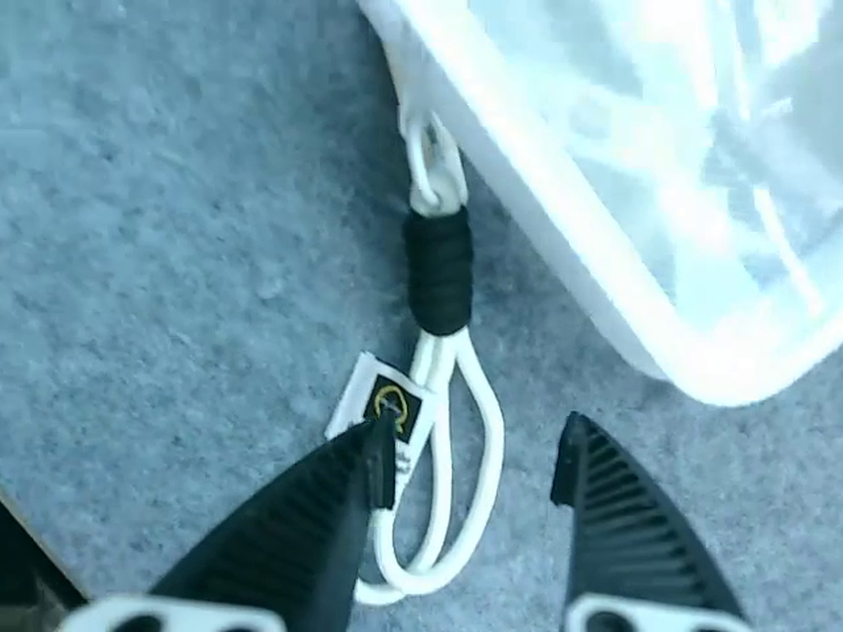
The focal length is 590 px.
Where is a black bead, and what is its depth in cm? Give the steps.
Pixel: (437, 270)
Edges: (436, 218), (445, 335)
Size in the image = sqrt((445 - 436)^2 + (335 - 218)^2) = 117 px
Real size: about 3.1 cm
Depth = focal length * real size / size in the image = 590 * 3.1 / 117 = 15.6 cm
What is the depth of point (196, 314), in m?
0.168
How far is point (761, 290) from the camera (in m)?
0.174
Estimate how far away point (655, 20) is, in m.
0.156
